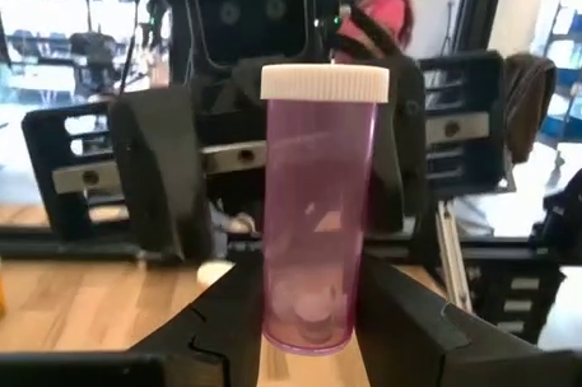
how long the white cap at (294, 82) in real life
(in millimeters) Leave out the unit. 26
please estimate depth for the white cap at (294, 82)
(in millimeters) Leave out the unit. 84
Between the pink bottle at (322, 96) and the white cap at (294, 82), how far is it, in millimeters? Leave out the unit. 6
